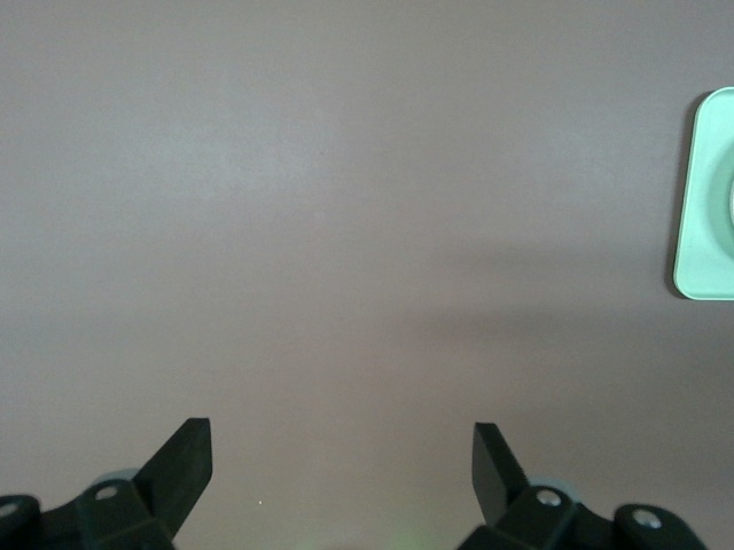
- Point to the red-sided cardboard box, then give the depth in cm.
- I don't see the red-sided cardboard box anywhere in the frame.
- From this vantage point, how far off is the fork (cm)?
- This image doesn't seem to have a fork in it.
